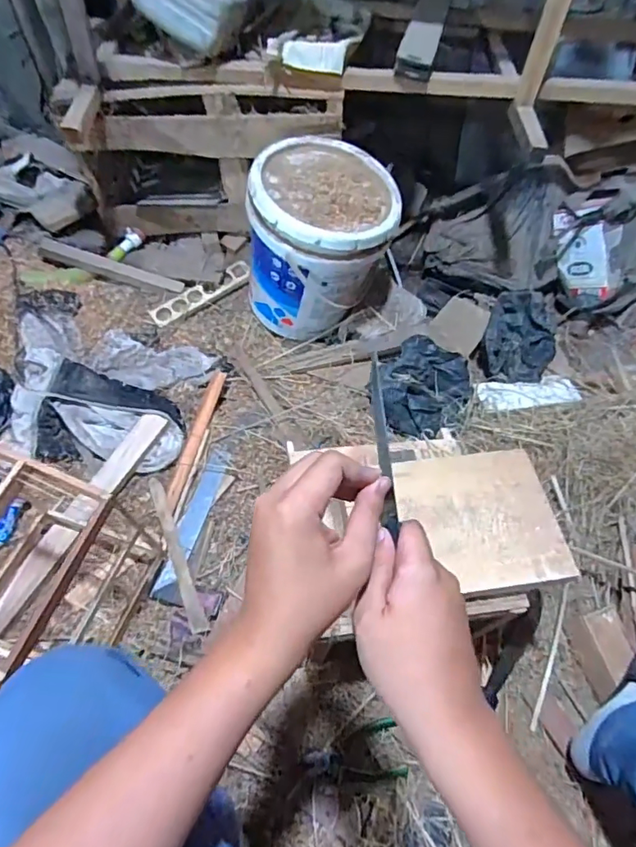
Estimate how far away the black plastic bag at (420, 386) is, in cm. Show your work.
Opposite edges: (421, 335), (421, 438)
Physical size ≈ 22.6 cm
Size in the image = 438 - 335 = 103 px
Focal length ≈ 500 px
Depth = focal length * physical size / size in the image = 500 * 22.6 / 103 = 109.7 cm
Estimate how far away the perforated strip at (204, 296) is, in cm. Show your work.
Opposite edges: (153, 322), (250, 268)
Physical size ≈ 27.1 cm
Size in the image = sqrt((250 - 153)^2 + (322 - 268)^2) = 111 px
Depth = focal length * physical size / size in the image = 500 * 27.1 / 111 = 122.1 cm
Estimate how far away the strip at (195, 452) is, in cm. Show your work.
Opposite edges: (224, 372), (169, 509)
Physical size ≈ 29.9 cm
Size in the image = sqrt((224 - 169)^2 + (509 - 372)^2) = 148 px
Depth = focal length * physical size / size in the image = 500 * 29.9 / 148 = 101.0 cm
